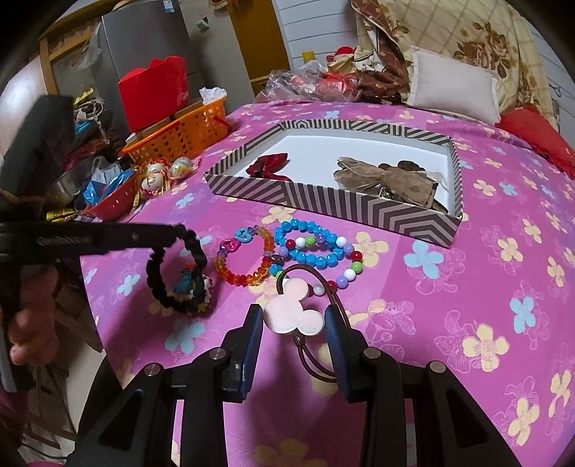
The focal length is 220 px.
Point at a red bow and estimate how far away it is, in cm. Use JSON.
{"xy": [268, 163], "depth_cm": 31.3}
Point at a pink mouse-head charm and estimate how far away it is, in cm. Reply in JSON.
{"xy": [293, 313], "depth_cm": 11.9}
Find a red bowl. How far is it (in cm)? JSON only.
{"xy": [115, 207], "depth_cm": 35.5}
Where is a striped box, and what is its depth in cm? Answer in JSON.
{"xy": [359, 205], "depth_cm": 19.3}
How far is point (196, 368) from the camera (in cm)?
6.6
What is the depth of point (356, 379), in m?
0.066
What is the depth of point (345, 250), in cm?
18.1
